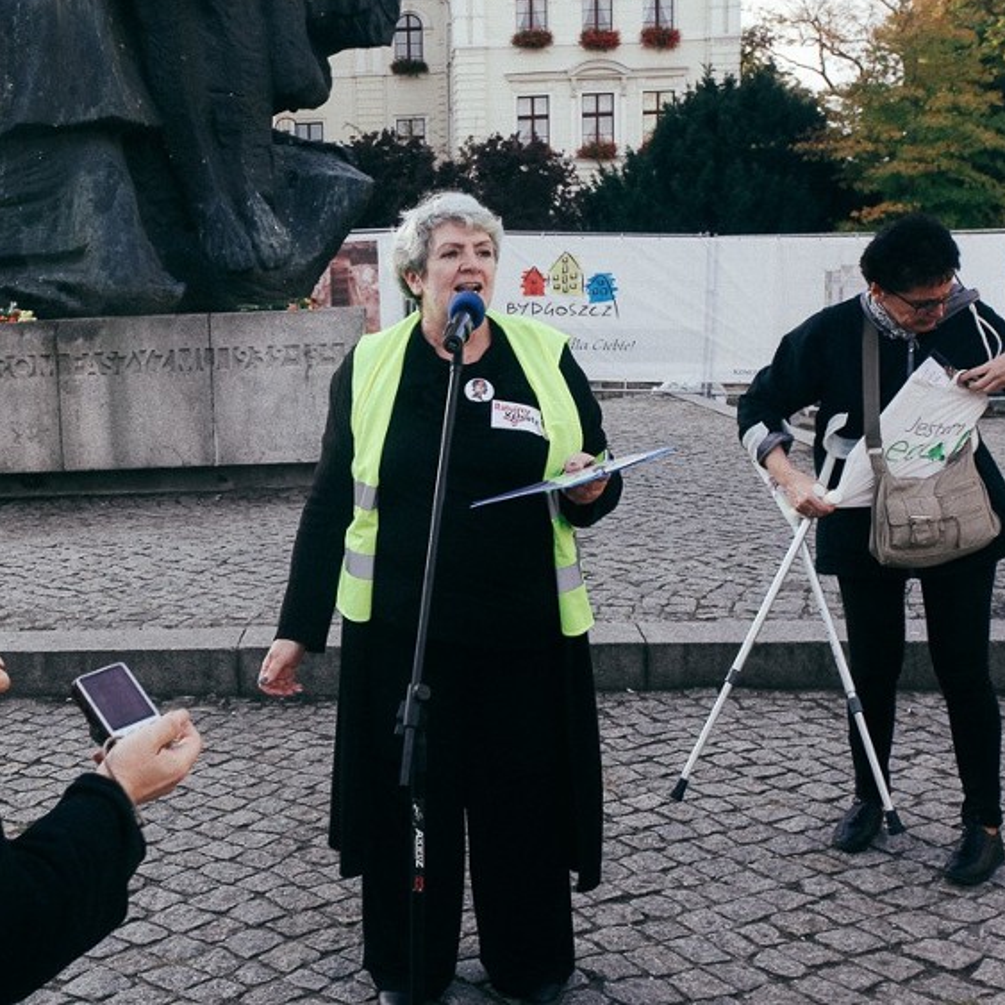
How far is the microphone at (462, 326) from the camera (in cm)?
317.1
